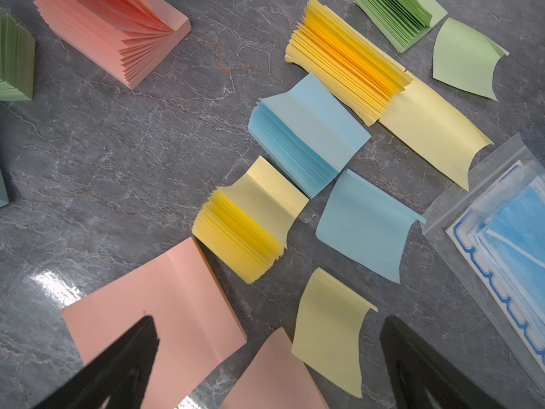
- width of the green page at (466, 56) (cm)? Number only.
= 8.1
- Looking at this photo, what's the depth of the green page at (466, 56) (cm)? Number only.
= 27.5
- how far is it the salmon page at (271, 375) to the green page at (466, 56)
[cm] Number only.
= 37.9
